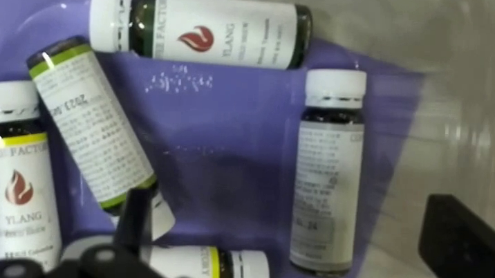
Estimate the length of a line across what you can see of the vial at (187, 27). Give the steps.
Physical size ≈ 8.0 cm
Edges: (89, 18), (310, 39)
Size in pixels = √((310 − 89)² + (39 − 18)²) = 222 px
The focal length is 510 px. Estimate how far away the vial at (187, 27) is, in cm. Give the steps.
Depth = focal length × physical size ÷ size in pixels = 510 × 8.0 ÷ 222 = 18.4 cm
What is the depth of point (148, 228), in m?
0.140
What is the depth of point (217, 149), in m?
0.207
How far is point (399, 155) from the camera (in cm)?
21.6
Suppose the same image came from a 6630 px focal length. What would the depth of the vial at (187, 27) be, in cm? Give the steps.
Depth = focal length × physical size ÷ size in pixels = 6630 × 8.0 ÷ 222 = 238.9 cm
